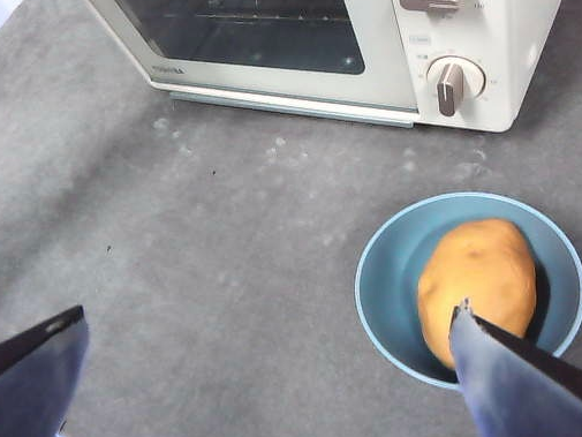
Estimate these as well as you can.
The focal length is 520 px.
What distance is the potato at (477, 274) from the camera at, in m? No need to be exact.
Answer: 0.29m from the camera.
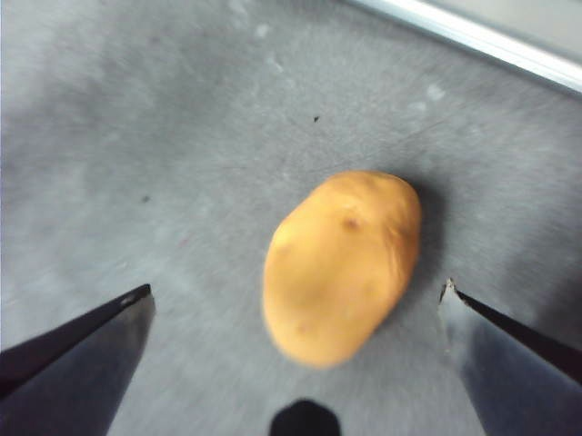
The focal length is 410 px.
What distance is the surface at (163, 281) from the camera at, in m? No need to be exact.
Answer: 0.25m from the camera.
